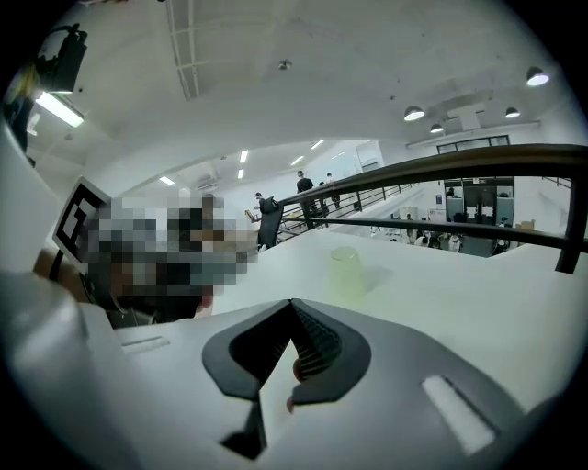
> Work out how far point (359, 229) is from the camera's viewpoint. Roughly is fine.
I'd estimate 3.4 meters.
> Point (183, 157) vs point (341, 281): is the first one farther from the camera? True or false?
true
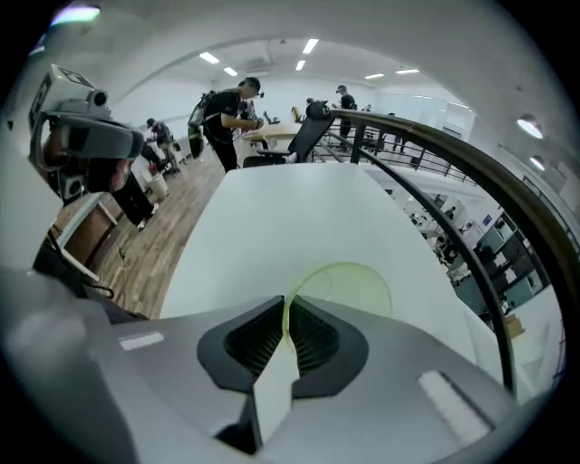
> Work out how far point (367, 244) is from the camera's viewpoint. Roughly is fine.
I'd estimate 0.3 meters.
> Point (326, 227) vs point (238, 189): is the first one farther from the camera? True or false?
false
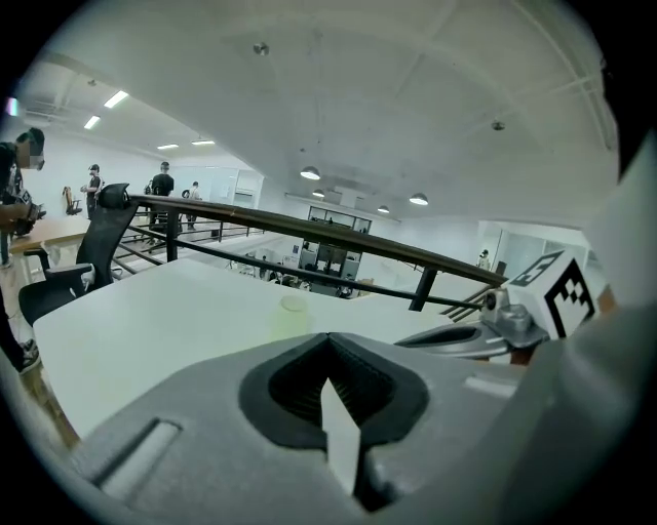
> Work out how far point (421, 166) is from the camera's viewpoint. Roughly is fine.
I'd estimate 3.8 meters.
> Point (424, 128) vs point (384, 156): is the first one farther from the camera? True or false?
false
